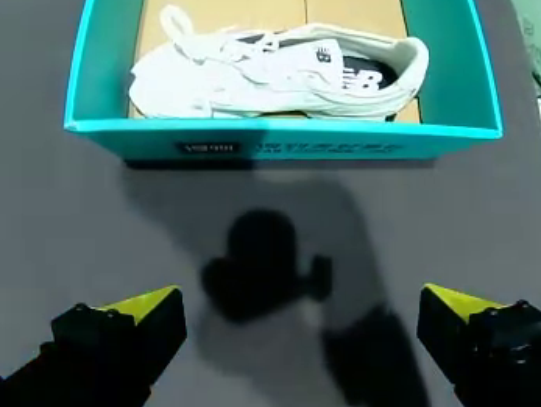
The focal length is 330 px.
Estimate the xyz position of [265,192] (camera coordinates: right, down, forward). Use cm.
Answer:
(-0.5, -1.2, 35.9)

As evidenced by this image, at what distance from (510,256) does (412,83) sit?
1.084ft

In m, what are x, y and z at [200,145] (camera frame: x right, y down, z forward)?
(-0.059, -0.048, 0.271)

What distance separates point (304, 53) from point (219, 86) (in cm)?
8.0

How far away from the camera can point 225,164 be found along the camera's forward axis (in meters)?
0.355

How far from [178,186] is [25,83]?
0.265 metres

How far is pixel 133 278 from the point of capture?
1.119 feet

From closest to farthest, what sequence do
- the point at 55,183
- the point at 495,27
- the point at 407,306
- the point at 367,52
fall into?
the point at 367,52, the point at 55,183, the point at 407,306, the point at 495,27

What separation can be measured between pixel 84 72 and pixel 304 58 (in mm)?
185

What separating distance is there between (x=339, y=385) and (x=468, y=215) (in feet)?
0.916

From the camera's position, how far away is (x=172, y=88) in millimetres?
283

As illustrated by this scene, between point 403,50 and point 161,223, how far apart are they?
0.302m

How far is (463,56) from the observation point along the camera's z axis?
0.276 m

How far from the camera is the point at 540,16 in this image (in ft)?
4.296

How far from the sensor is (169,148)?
0.281 meters

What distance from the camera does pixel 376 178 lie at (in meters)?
0.373

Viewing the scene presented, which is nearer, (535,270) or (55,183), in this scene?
(55,183)

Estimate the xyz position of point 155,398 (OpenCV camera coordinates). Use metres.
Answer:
(-0.145, 0.240, 0.338)

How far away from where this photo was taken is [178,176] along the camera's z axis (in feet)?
1.146

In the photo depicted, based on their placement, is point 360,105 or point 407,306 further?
point 407,306

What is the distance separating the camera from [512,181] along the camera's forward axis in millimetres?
399

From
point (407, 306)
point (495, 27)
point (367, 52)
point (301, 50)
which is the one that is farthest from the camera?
point (495, 27)

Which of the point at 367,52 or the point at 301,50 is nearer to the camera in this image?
the point at 301,50
